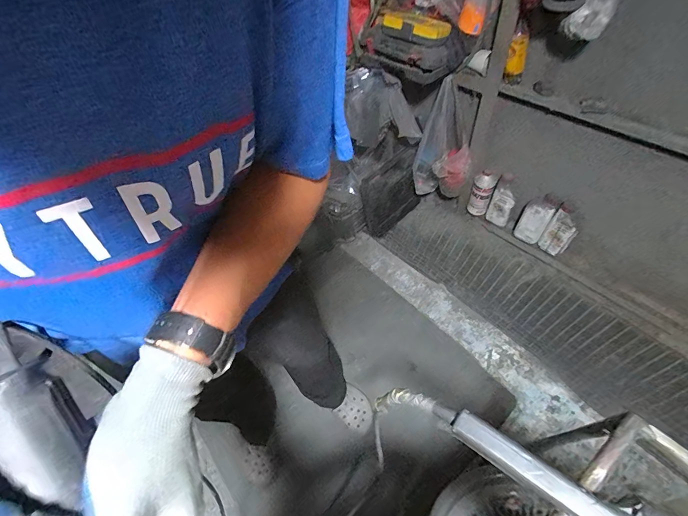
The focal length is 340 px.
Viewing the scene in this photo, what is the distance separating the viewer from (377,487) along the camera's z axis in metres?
0.95

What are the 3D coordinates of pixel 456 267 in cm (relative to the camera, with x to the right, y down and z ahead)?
(45.3, 3.9, 136.8)

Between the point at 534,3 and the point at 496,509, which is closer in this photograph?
the point at 496,509

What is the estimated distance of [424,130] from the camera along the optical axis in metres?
1.28

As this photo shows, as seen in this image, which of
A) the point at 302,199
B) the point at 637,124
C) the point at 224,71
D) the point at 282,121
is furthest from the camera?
the point at 637,124

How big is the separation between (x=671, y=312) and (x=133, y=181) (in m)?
1.53

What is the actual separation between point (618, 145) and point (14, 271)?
4.230 feet

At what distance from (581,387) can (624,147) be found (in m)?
0.73

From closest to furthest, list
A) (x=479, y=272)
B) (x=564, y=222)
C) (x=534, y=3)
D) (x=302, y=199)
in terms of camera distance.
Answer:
(x=302, y=199) → (x=534, y=3) → (x=564, y=222) → (x=479, y=272)

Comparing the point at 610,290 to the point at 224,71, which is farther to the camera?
the point at 610,290

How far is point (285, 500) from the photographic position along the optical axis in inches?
37.15

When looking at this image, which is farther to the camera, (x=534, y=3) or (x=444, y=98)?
(x=444, y=98)

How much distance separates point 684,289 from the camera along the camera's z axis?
1.11 m

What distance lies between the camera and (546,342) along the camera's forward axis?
1.17 metres

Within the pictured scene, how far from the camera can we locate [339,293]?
1360mm

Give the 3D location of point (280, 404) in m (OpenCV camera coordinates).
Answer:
(-0.203, 0.472, 1.094)

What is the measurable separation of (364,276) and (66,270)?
3.925ft

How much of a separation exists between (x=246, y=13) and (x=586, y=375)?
4.396ft

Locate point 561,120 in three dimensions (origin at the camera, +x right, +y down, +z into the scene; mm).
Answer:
(642, -407, 1006)

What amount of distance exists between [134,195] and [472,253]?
1341 mm

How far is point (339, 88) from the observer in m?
0.23

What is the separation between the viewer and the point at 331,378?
1.08m

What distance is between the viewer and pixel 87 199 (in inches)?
7.22
